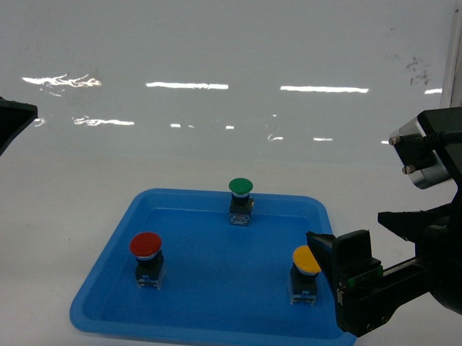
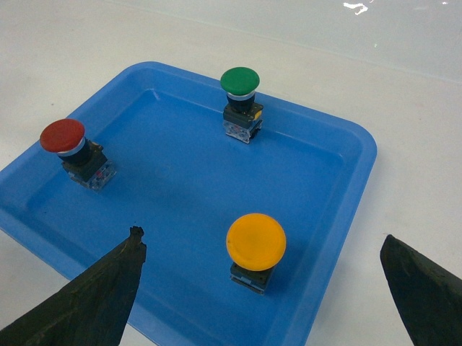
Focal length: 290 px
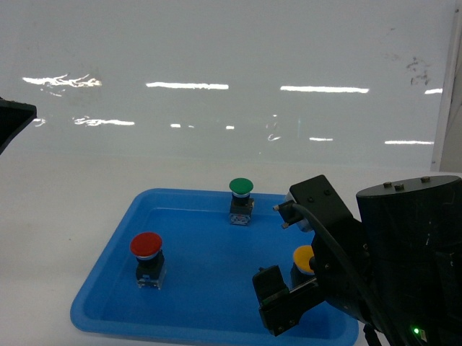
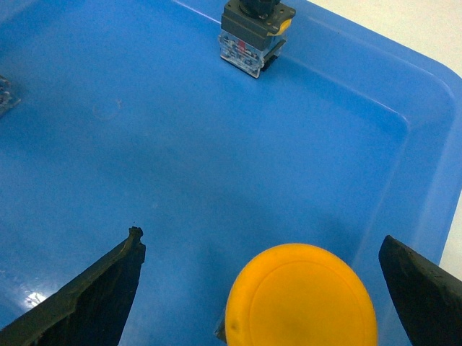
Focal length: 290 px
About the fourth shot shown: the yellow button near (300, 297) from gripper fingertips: 0.030 meters
